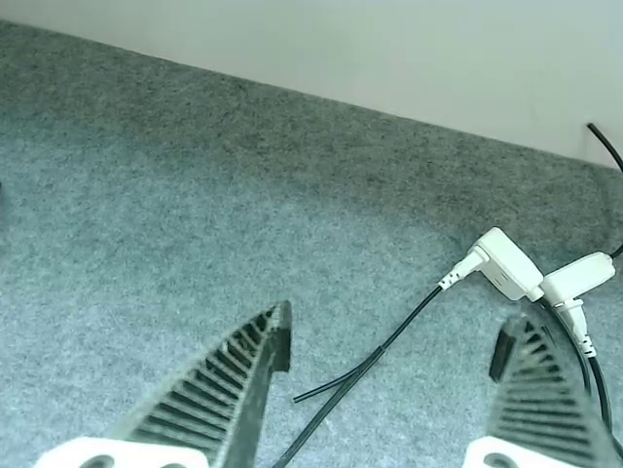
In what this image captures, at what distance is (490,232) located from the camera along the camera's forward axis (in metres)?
0.315

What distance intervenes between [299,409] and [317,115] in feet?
0.798

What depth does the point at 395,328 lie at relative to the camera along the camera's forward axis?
317mm

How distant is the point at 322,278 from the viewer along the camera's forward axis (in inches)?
13.08

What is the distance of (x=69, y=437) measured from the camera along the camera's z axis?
0.937 ft

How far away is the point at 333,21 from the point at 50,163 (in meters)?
0.261

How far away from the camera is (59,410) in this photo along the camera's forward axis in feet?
0.959

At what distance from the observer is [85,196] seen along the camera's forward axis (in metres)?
0.359

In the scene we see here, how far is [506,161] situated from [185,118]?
281mm

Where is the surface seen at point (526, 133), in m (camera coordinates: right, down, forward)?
(0.167, -0.084, 0.364)

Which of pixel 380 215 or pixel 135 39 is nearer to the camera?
pixel 380 215

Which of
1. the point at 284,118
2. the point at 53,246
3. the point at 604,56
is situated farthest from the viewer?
the point at 284,118

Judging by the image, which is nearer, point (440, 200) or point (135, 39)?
point (440, 200)

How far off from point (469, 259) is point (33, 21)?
463 mm

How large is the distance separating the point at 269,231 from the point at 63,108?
22.4 cm

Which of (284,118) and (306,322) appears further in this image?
(284,118)

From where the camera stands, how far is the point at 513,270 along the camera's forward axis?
30.3 centimetres

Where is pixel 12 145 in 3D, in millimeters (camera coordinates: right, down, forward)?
(-269, -77, 379)

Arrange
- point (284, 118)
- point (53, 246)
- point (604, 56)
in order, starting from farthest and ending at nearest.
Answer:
1. point (284, 118)
2. point (53, 246)
3. point (604, 56)

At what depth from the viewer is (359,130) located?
38.5cm

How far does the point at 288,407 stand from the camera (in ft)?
0.969

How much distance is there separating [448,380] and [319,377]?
0.290ft

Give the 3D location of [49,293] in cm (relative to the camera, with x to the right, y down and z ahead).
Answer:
(-20.2, 4.4, 32.5)
